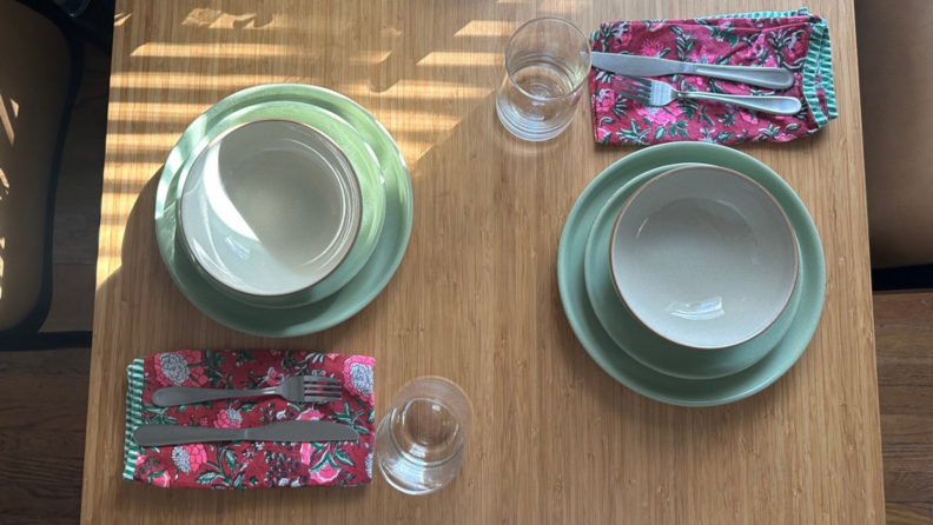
<question>Need depth of the white ceramic bowl located at (703, 257) from the camera. Use a full sentence.</question>
<answer>The range from the camera to the white ceramic bowl located at (703, 257) is 90.5 cm.</answer>
<question>Depth reading at the red floral print napkin located at (247, 416)? Use a full sentence.</question>
<answer>In this image, the depth of the red floral print napkin located at (247, 416) is roughly 90.4 cm.</answer>
<question>Depth reading at the silver fork located at (284, 390)? Use a full sentence.</question>
<answer>The distance from the camera to the silver fork located at (284, 390) is 90.5 cm.</answer>
